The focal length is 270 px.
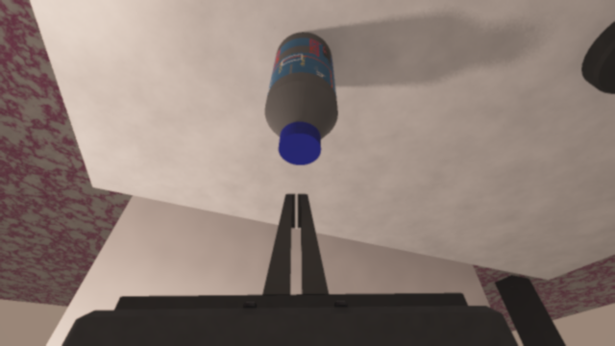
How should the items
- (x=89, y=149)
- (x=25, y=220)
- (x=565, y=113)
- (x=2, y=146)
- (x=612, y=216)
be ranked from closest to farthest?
(x=565, y=113) < (x=89, y=149) < (x=612, y=216) < (x=2, y=146) < (x=25, y=220)

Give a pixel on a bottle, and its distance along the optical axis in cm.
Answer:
[302, 97], 19.3 cm

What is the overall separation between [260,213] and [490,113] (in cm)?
37.3

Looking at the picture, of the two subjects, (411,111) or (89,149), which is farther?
(89,149)

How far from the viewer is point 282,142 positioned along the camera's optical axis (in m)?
0.184

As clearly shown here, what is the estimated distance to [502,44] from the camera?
0.879 ft

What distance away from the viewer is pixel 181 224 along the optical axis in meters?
0.652

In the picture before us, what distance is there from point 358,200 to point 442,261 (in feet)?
1.937

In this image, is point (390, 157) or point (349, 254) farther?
point (349, 254)

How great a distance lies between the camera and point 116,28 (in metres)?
0.262

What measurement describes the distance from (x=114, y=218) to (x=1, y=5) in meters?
1.429

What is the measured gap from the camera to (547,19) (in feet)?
0.824

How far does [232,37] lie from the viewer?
0.875 feet

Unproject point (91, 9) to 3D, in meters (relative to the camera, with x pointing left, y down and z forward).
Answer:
(0.199, -0.151, 0.250)

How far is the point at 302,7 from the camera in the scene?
0.246m

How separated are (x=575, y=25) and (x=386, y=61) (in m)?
0.173

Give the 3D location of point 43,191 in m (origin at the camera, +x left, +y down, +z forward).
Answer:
(1.740, 0.124, 1.787)

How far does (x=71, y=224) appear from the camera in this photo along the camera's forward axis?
6.811 feet
